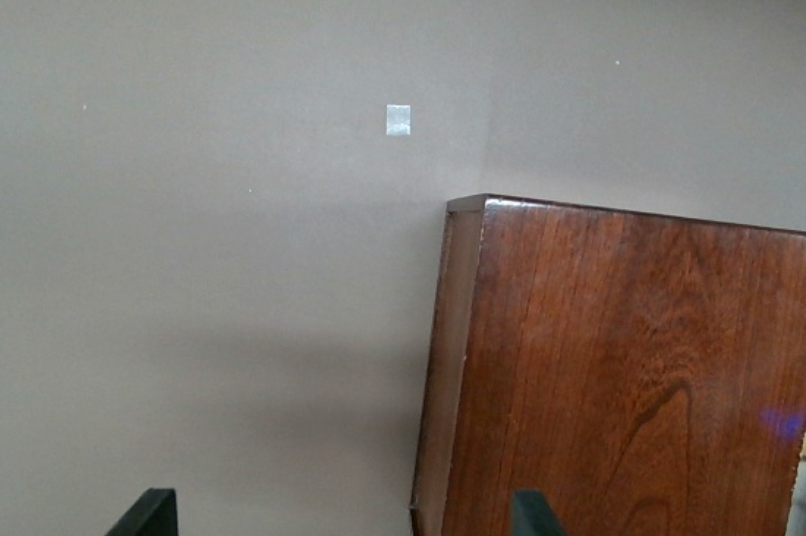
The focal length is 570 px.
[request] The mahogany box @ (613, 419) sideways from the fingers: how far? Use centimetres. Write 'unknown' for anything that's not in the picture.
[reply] 17.4 cm right to line up with the mahogany box @ (613, 419).
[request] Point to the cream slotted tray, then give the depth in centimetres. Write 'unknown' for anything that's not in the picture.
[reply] unknown
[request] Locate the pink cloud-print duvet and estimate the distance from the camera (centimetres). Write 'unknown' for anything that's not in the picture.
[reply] unknown
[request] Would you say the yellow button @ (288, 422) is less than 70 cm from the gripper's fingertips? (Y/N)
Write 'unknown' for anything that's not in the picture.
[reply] unknown
